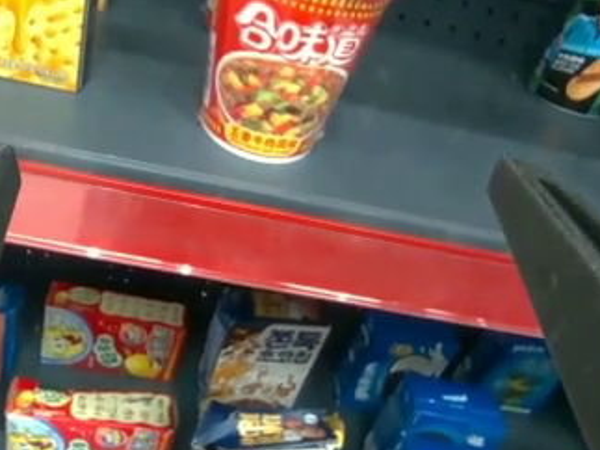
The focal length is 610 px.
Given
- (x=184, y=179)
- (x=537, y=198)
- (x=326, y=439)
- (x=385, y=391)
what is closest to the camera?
(x=537, y=198)

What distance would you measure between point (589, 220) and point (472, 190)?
0.887ft

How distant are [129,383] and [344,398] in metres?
0.252

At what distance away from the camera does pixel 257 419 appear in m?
0.524

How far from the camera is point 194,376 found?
686 mm

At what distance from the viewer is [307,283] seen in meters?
0.318

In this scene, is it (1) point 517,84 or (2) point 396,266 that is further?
(1) point 517,84

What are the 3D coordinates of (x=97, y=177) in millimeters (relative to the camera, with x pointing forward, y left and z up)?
(278, 95, 22)

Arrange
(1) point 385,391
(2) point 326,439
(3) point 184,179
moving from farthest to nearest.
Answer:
(1) point 385,391 → (2) point 326,439 → (3) point 184,179

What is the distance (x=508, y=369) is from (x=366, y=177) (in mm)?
480

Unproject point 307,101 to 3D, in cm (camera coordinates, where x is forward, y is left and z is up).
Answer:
(30.8, -0.3, 6.2)

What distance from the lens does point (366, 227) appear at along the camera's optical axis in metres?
0.319

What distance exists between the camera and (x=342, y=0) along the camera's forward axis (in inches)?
10.63

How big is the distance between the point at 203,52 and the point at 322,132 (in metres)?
0.123

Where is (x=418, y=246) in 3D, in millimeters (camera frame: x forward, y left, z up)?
(326, -60, -11)

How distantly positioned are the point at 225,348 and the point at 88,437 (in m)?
0.154

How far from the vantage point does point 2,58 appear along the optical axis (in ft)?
0.994

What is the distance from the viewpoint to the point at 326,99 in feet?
1.035

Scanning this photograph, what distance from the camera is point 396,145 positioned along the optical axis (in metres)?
0.395

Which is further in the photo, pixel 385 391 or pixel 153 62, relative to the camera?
pixel 385 391

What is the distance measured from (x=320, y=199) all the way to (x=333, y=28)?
0.085 meters

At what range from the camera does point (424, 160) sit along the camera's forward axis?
1.280 ft

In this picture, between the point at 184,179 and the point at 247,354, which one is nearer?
the point at 184,179
